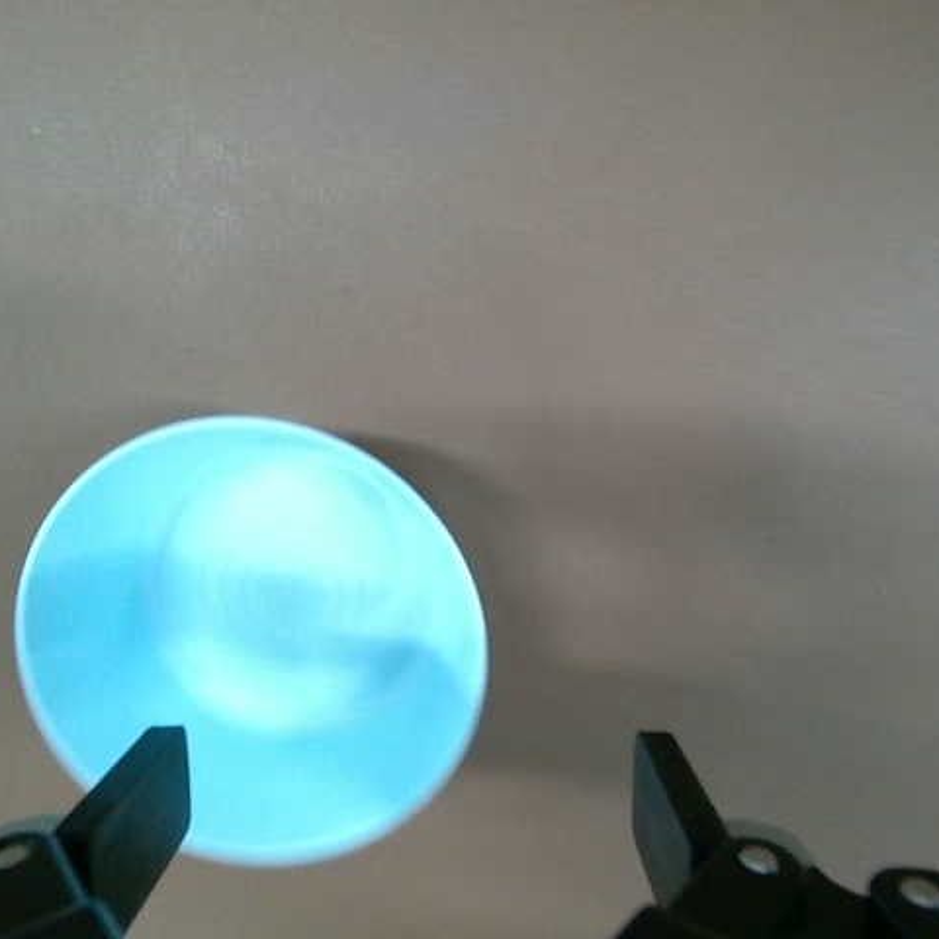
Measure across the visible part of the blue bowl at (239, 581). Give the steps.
True span ~ 12.1 cm
Edges: (53, 510), (455, 765)
Apparent span = sqrt((455 - 53)**2 + (765 - 510)**2) = 476 px
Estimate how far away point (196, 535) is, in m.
0.224
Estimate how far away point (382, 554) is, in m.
0.223
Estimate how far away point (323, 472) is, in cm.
22.0
